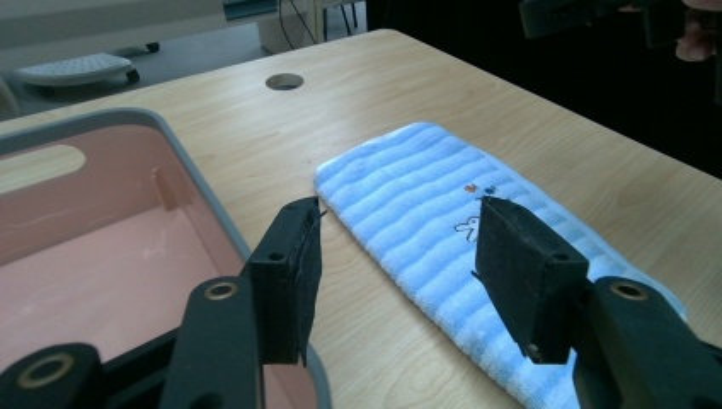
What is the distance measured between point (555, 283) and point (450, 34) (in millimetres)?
1287

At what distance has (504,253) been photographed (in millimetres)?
85

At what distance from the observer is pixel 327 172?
0.317 m

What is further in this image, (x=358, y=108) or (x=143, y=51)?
(x=143, y=51)

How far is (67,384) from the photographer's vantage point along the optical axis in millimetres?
48

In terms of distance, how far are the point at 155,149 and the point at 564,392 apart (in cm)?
29.9

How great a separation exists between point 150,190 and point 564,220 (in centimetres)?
32.8

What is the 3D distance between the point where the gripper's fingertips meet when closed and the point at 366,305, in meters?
0.149

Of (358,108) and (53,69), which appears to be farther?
(53,69)

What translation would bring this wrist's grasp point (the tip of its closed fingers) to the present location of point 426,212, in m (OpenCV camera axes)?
(0.041, 0.000, 0.175)

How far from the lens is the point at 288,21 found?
1491 millimetres

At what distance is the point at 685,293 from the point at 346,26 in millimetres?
1868

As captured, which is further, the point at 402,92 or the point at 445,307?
the point at 402,92

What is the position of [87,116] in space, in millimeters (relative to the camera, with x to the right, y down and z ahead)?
(-180, -58, 242)

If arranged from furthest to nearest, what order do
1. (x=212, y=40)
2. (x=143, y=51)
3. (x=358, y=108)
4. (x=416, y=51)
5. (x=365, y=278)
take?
(x=212, y=40), (x=143, y=51), (x=416, y=51), (x=358, y=108), (x=365, y=278)

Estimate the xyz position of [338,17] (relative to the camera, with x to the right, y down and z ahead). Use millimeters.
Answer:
(-111, -958, 1893)

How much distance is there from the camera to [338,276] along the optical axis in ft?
0.863

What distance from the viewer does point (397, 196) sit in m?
0.300

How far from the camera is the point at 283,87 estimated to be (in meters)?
0.466

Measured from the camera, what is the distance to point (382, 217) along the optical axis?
288mm

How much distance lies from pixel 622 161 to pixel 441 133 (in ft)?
0.634

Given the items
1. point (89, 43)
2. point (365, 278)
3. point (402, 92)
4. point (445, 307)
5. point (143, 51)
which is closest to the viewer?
point (445, 307)

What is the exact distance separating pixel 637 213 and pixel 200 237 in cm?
36.6

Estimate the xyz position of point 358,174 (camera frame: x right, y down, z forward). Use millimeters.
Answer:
(-1, -25, 318)

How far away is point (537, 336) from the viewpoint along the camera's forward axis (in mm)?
73

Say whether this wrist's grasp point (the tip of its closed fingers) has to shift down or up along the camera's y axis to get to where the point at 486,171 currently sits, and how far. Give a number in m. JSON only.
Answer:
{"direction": "up", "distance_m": 0.035}

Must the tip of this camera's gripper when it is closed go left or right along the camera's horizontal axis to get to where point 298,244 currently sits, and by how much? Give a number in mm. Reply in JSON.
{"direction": "left", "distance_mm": 24}
